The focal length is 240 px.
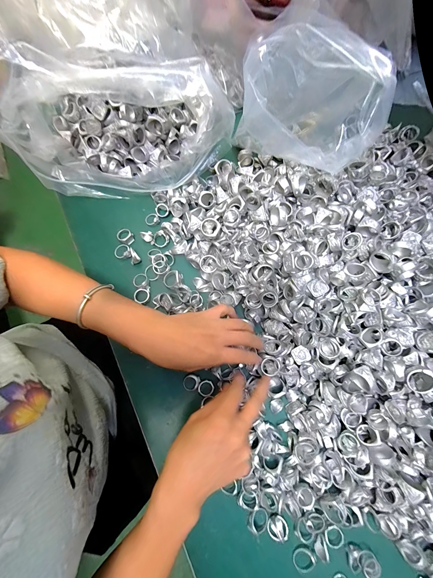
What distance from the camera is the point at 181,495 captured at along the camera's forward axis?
215mm

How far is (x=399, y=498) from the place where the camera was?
265mm

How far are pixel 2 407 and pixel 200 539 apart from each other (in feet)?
0.904

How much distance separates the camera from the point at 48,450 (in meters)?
0.189

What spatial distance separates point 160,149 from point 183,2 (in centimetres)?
21.4

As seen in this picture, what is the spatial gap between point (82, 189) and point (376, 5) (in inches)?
20.70

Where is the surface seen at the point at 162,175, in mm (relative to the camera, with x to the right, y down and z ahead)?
(-88, -186, 387)

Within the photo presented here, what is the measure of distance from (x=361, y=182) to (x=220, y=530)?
486 mm

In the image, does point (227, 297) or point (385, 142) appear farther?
point (385, 142)

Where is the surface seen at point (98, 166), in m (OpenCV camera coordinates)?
(-0.186, -0.193, 0.373)

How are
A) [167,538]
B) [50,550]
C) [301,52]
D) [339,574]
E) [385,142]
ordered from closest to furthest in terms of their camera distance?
[50,550]
[167,538]
[301,52]
[339,574]
[385,142]

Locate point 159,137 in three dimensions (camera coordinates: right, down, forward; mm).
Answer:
(-93, -247, 385)

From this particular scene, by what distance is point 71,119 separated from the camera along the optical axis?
15.33 inches

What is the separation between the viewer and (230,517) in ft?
0.955

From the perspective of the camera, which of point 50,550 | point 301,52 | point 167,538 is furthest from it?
point 301,52

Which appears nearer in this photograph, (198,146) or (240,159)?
(198,146)

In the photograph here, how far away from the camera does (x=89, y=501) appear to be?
0.212 meters

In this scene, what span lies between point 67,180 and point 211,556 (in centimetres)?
54.8

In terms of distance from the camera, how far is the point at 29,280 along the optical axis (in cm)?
27.0

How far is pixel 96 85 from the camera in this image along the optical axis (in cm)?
25.4

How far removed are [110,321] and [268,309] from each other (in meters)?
0.202

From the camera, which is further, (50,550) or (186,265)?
(186,265)

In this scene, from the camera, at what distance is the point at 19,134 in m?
0.312
